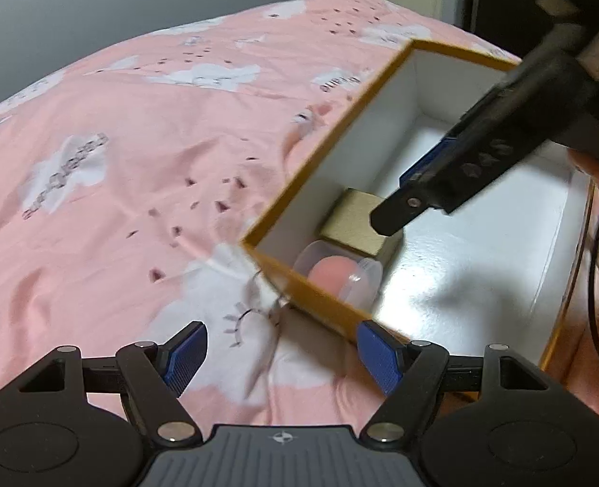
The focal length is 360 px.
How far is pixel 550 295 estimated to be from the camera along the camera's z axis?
0.881 ft

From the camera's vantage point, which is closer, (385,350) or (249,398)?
(385,350)

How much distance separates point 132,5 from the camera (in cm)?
147.5

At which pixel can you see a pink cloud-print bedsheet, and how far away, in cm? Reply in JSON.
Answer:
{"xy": [114, 139], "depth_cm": 45.7}

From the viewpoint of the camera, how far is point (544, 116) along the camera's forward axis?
0.341 feet

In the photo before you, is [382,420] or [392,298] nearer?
[382,420]

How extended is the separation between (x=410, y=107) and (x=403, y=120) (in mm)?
23

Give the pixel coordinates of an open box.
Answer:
(328, 306)

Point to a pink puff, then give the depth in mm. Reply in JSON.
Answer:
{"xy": [335, 275], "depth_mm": 300}

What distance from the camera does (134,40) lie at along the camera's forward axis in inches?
37.30

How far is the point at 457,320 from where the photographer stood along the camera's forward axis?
0.28 metres

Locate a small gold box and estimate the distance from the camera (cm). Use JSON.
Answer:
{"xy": [359, 221], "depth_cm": 32.6}

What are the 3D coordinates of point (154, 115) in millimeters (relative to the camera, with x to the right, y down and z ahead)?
(-219, -196, 485)

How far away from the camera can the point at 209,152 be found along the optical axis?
46.4 centimetres

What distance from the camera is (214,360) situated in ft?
0.87

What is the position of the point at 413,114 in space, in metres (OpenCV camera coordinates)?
(0.145, -0.162, 0.412)

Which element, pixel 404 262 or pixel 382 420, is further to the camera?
pixel 404 262

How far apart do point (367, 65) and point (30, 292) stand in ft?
2.46

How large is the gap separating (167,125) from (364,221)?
33.5 cm

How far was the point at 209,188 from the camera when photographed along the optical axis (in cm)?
37.8

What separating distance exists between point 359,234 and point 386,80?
16.0cm
